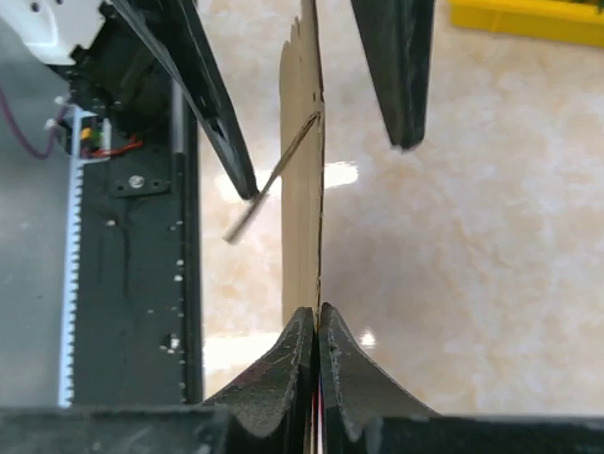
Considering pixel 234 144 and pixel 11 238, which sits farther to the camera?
pixel 11 238

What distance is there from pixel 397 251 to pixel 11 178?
0.444 meters

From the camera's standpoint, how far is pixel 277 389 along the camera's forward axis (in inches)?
3.36

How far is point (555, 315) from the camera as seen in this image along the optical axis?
0.452 metres

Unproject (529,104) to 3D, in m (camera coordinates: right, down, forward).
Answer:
(0.249, -0.134, 0.520)

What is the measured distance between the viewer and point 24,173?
57.1 centimetres

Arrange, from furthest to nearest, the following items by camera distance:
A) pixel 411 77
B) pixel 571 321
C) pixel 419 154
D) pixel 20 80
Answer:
pixel 20 80
pixel 419 154
pixel 571 321
pixel 411 77

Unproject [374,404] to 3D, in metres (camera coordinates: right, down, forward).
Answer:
(0.012, 0.029, 0.078)

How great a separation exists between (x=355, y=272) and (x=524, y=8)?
1.043ft

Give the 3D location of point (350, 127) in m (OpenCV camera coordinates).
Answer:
(0.054, -0.109, 0.540)

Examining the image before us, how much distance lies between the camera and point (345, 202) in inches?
20.26

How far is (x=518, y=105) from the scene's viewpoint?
52.1 centimetres

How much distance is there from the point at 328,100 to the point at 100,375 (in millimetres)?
379

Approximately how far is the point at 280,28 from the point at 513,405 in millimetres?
487

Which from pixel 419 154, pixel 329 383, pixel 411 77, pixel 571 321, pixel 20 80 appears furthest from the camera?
pixel 20 80

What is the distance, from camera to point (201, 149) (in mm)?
556

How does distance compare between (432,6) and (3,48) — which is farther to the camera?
(3,48)

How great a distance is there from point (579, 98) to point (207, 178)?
417 millimetres

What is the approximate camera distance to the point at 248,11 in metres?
0.603

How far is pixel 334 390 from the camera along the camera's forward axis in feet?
0.277

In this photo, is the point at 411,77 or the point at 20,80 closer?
the point at 411,77

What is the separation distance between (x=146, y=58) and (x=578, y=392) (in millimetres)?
514

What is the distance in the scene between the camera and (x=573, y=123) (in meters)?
0.507
